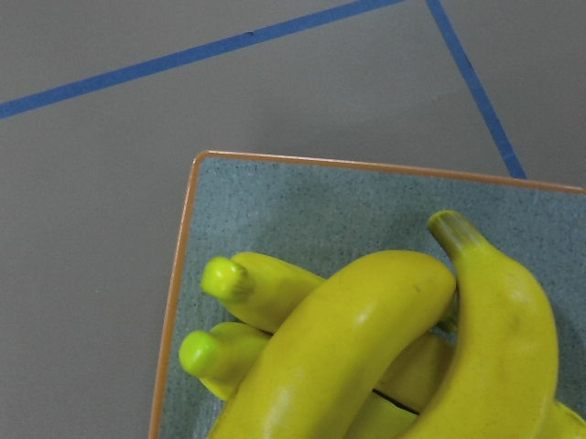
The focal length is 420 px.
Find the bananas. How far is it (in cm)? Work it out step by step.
Location: (367, 347)
Edge pixels: (286, 320), (372, 389)
Apparent span = √((372 - 286)² + (389 - 320)²) = 110 px
Real span ≈ 3.6 cm
Distance from the camera = focal length × real span / apparent span = 420 × 3.6 / 110 = 13.7 cm
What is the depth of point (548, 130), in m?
0.300
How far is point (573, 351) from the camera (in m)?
0.215
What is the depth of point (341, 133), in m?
0.286
